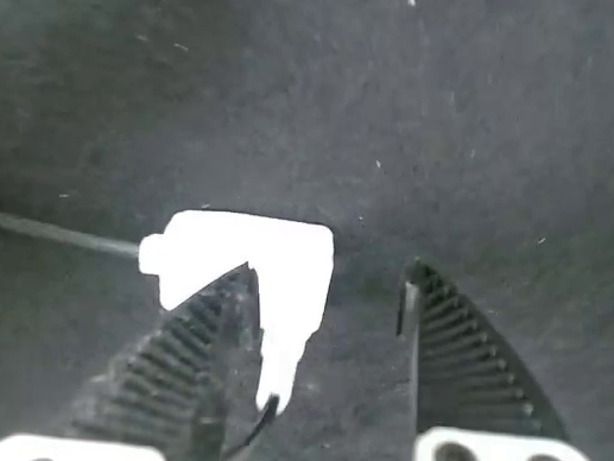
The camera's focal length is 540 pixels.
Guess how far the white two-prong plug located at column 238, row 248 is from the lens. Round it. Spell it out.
seven inches
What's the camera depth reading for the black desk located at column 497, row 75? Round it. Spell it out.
six inches
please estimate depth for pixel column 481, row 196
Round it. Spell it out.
seven inches
